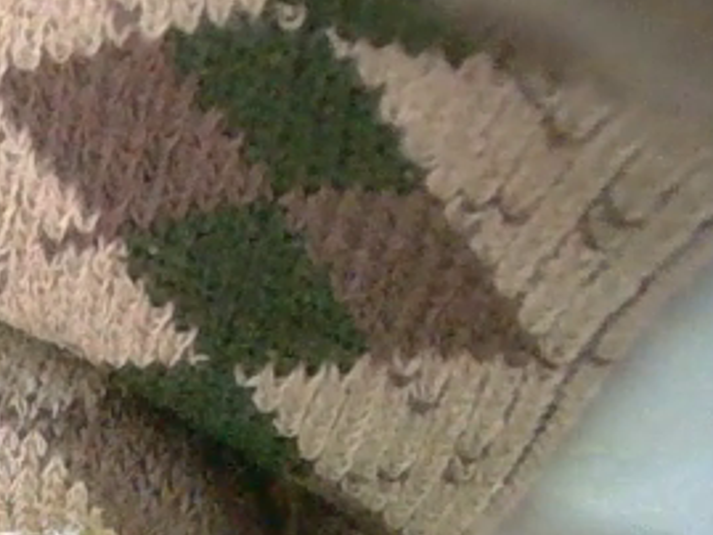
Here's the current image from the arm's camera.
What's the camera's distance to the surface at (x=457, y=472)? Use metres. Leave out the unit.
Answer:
0.080
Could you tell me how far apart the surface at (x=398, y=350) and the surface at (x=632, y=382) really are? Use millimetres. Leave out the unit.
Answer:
15
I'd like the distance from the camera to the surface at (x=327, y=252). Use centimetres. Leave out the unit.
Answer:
7.1
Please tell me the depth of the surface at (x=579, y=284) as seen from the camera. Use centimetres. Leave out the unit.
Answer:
6.6
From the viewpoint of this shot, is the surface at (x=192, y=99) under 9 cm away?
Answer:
yes
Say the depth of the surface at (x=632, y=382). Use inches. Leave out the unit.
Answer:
2.8
